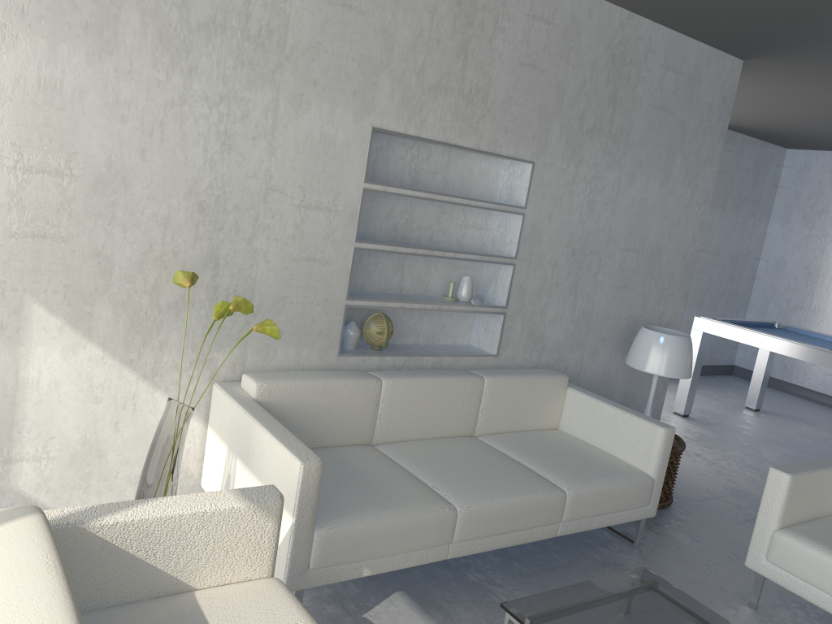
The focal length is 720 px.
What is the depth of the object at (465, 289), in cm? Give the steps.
Opposite edges: (467, 275), (463, 302)
Actual size ~ 13.6 cm
Apparent size = sqrt((467 - 463)**2 + (302 - 275)**2) = 27 px
Distance = focal length * actual size / apparent size = 720 * 13.6 / 27 = 362.7 cm
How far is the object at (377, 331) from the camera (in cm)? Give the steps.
Opposite edges: (378, 311), (378, 350)
Actual size ~ 18.0 cm
Apparent size = 350 - 311 = 39 px
Distance = focal length * actual size / apparent size = 720 * 18.0 / 39 = 332.3 cm
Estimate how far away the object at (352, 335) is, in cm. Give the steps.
Opposite edges: (354, 321), (347, 351)
Actual size ~ 14.0 cm
Apparent size = sqrt((354 - 347)**2 + (351 - 321)**2) = 31 px
Distance = focal length * actual size / apparent size = 720 * 14.0 / 31 = 325.2 cm
